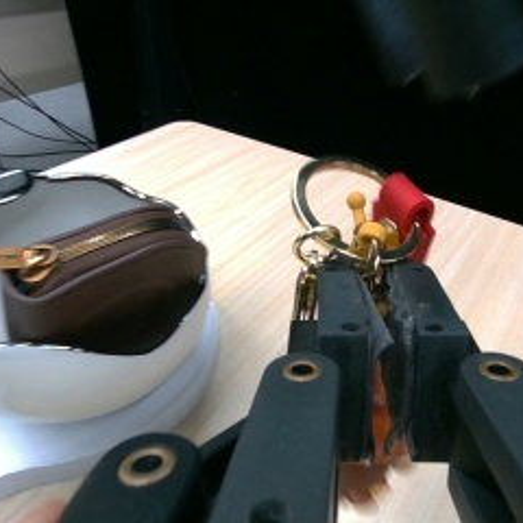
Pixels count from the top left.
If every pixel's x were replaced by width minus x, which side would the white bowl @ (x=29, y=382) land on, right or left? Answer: right
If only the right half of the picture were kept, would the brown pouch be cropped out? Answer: yes
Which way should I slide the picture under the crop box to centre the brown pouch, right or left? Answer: right
